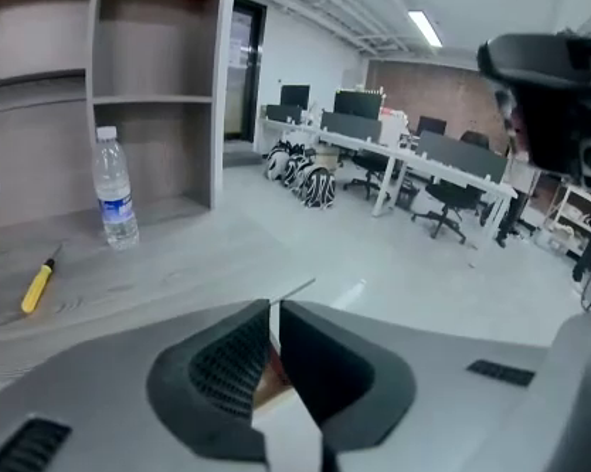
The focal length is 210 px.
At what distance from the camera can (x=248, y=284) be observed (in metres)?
0.35

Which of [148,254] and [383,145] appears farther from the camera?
[383,145]

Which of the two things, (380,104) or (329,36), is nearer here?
(380,104)

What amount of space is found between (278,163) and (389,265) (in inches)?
72.80

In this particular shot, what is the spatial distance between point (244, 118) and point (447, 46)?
4.22 meters

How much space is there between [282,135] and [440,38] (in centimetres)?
304.4

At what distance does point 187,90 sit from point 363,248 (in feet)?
5.50

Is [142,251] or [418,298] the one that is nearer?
[142,251]

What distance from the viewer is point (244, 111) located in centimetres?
301.4

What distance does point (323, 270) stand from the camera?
4.915 ft

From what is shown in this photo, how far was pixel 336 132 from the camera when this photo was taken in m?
2.34

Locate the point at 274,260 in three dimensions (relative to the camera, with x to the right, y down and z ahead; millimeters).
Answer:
(-41, 47, 415)

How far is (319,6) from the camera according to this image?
223.5cm

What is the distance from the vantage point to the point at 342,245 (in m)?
1.77

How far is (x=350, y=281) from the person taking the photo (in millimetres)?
1445

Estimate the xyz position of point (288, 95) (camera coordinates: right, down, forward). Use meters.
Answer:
(-0.075, -2.081, 2.751)

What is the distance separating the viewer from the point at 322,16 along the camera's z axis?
246.0 centimetres
